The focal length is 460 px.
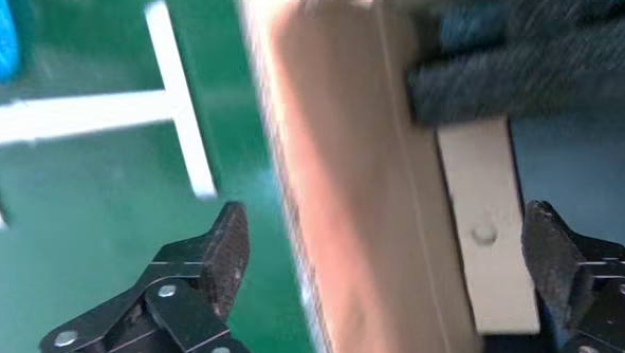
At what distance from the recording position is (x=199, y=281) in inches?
4.69

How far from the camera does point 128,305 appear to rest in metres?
0.11

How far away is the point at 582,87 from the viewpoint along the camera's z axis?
25.4cm

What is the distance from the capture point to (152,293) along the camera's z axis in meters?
0.11

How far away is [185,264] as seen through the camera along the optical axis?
4.93 inches

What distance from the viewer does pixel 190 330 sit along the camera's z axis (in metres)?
0.10

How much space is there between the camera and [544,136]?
1.161ft

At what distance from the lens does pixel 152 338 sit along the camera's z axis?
0.10m

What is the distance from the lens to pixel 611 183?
0.34 metres
